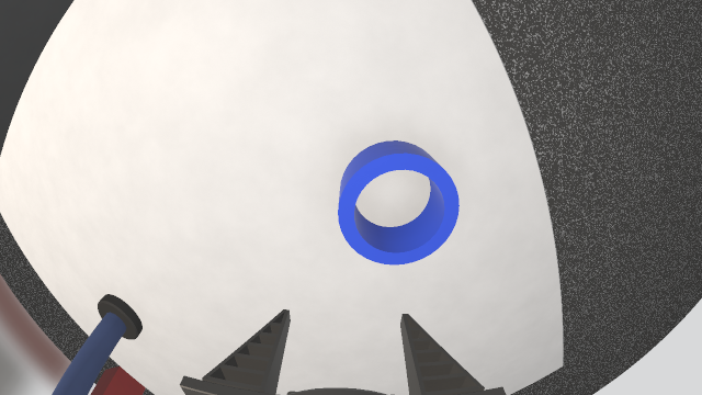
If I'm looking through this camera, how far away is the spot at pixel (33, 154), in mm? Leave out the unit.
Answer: 254
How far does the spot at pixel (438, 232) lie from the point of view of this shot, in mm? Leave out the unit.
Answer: 245
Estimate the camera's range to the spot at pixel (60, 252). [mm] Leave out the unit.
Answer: 322
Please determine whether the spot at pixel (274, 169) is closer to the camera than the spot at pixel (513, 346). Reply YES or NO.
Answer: YES
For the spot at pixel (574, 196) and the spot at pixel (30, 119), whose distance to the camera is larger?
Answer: spot at pixel (574, 196)
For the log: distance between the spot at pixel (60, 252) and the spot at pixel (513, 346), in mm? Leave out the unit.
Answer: 785
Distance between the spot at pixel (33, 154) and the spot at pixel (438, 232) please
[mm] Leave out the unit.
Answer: 571
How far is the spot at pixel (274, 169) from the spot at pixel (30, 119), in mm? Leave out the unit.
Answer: 416
